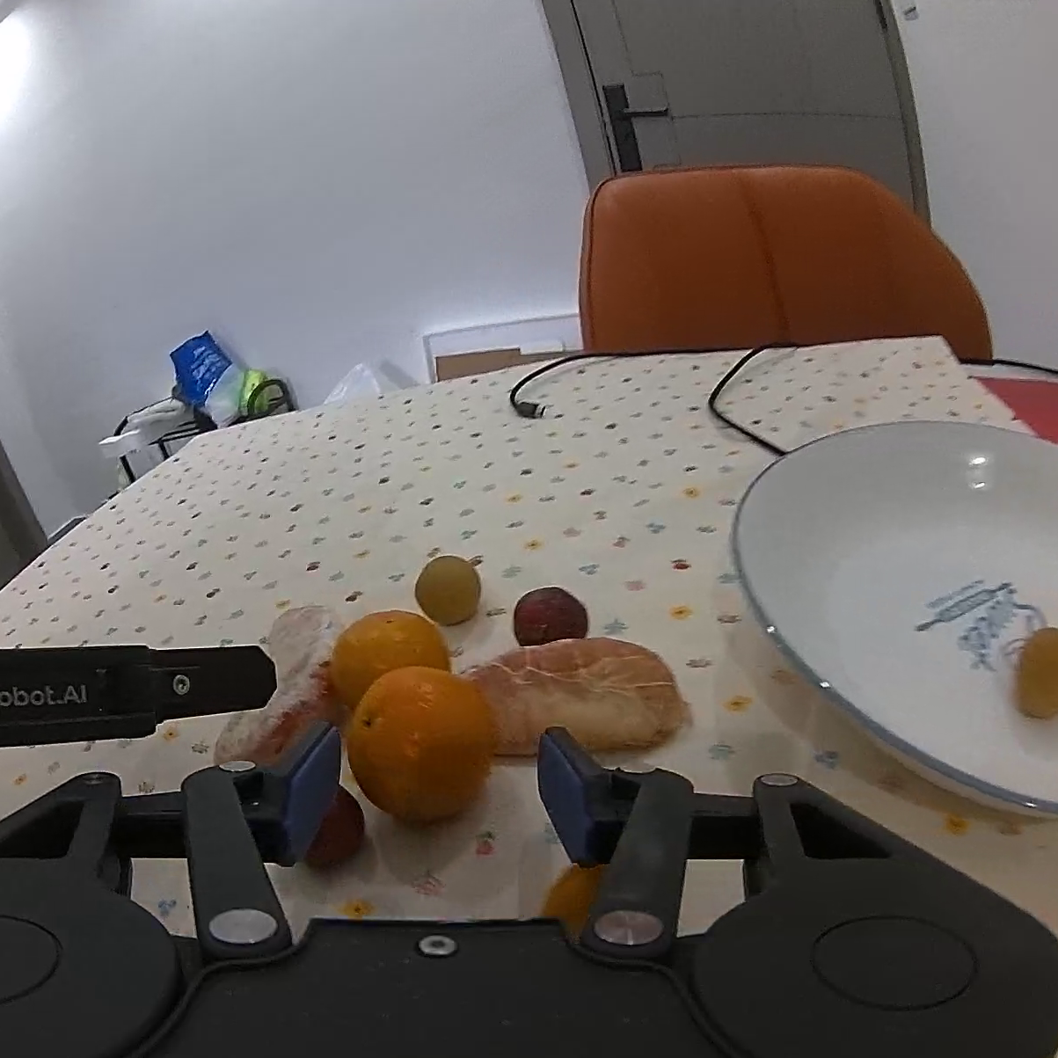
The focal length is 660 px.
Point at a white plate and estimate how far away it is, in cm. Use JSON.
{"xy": [900, 558], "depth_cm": 20.1}
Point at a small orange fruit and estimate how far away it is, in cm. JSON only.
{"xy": [420, 736], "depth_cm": 16.2}
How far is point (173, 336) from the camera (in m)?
1.910
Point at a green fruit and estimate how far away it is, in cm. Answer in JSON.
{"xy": [450, 589], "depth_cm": 24.4}
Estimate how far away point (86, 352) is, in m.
2.038
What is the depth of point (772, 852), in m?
0.068
